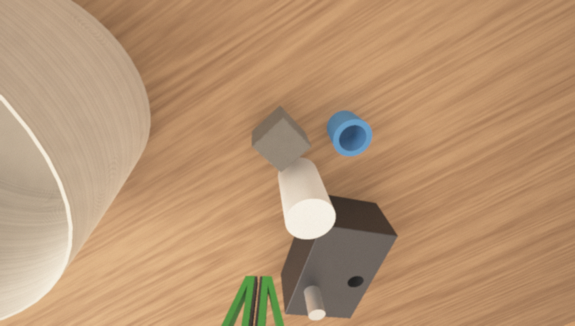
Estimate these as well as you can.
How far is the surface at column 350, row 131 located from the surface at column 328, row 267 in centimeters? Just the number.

12.3

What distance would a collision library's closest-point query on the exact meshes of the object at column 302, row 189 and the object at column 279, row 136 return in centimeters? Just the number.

1.0

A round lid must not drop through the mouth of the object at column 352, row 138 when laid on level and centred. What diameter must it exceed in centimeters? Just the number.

2.2

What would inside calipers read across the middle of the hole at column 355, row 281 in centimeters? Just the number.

1.6

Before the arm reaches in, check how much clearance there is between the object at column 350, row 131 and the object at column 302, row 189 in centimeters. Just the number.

2.6

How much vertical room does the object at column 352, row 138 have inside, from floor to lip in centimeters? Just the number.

2.3

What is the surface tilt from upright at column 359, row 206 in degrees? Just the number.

0

